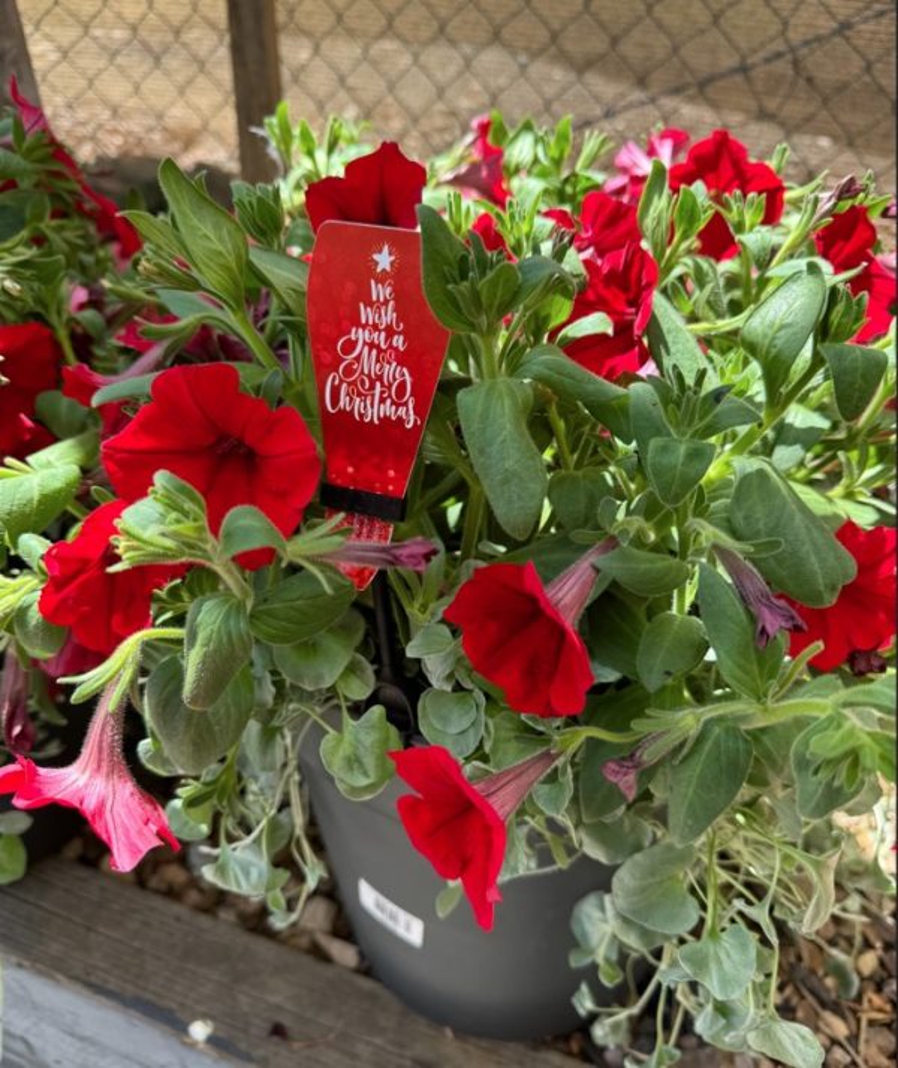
Q: The green leaf located at x=505, y=452 to the red petunia flower located at x=217, y=447, how far (m)? Number only.
A: 0.096
Q: In this image, is the red petunia flower located at x=217, y=447 narrower than 0.038 m? (Y/N)
A: N.
Q: Quick one: the red plant tag or the green leaf located at x=505, y=452, which is bigger?
A: red plant tag
